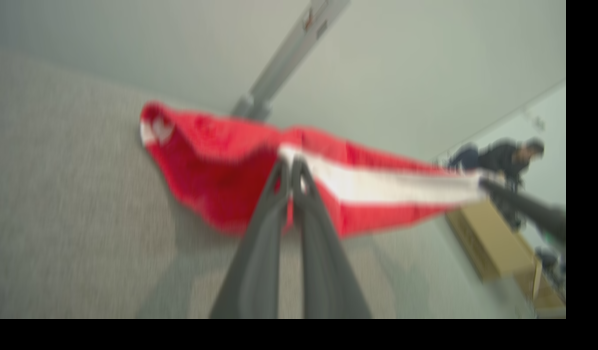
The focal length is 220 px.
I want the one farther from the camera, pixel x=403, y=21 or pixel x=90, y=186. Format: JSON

{"estimate": "pixel x=403, y=21"}

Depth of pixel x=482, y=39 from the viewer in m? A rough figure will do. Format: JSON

{"estimate_m": 0.63}

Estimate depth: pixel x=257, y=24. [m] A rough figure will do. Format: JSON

{"estimate_m": 0.46}

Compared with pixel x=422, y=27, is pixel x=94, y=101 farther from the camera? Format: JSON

{"estimate": false}

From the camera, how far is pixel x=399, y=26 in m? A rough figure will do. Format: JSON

{"estimate_m": 0.54}

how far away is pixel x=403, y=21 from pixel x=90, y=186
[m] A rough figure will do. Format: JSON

{"estimate_m": 0.68}

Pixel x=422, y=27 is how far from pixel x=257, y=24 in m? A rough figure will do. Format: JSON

{"estimate_m": 0.44}

